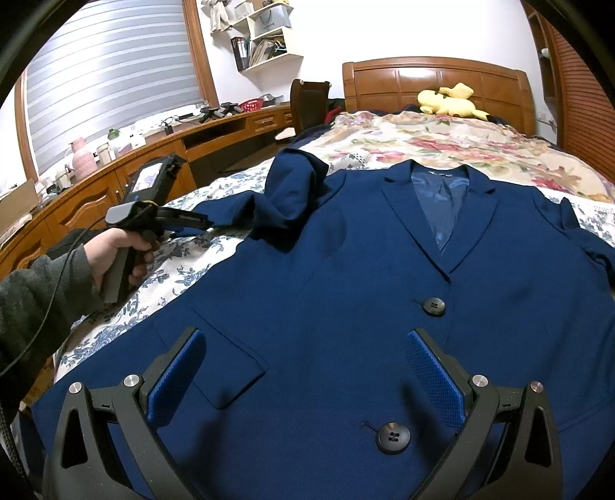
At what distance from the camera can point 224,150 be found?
1.245m

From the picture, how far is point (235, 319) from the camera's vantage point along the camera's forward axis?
0.189m

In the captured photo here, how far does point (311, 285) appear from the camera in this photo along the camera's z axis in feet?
0.684

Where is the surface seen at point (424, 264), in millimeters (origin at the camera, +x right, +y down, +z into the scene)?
(108, -2, 202)

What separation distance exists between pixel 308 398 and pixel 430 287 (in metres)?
0.128

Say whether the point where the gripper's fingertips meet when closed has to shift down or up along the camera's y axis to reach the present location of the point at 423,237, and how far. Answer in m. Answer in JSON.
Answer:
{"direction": "up", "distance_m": 0.066}

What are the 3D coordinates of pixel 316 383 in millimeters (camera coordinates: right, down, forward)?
(5, 71, 134)

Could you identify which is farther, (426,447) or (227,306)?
(227,306)

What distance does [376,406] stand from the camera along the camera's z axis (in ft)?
0.373

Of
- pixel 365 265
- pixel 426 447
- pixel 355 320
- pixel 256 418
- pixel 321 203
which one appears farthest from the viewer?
pixel 321 203

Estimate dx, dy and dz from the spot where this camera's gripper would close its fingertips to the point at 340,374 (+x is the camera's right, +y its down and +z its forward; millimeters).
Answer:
(19, 30, 6)

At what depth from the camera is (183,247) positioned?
0.329 metres

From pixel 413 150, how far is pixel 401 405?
2.313 feet

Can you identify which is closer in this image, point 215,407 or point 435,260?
point 215,407

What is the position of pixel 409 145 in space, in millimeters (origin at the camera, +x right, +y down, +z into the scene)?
(339, -398, 675)

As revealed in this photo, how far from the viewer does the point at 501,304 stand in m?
0.142

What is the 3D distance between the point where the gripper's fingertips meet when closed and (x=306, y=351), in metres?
0.033

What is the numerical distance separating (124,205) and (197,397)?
0.261 m

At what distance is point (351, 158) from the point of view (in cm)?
50.1

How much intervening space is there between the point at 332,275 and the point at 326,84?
1.460 metres

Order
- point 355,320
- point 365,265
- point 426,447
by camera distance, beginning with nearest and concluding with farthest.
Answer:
point 426,447 < point 355,320 < point 365,265

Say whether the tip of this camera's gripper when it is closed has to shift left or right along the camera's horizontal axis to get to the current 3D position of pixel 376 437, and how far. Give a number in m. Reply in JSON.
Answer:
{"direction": "right", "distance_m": 0.035}

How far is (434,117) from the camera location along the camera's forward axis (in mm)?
1001

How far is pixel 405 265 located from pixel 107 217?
14.58 inches

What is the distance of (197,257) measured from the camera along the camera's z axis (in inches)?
12.04

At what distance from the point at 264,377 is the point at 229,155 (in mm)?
1434
